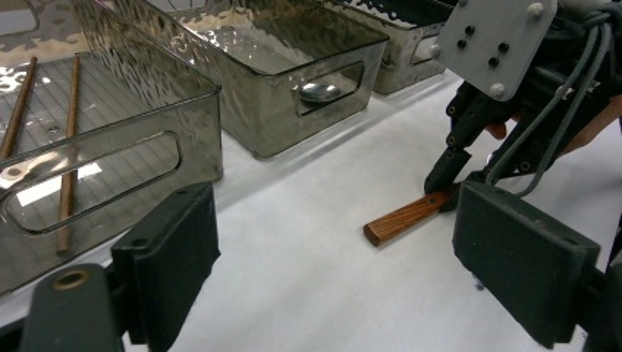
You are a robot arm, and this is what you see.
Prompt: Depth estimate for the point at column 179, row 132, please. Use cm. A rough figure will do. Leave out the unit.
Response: 19

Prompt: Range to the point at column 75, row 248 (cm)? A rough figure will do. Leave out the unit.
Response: 18

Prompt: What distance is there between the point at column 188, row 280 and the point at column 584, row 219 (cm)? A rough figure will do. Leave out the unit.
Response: 32

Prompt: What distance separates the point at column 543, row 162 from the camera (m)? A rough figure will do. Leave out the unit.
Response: 0.18

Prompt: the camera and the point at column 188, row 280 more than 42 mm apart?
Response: yes

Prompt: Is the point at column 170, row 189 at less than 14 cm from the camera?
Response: no

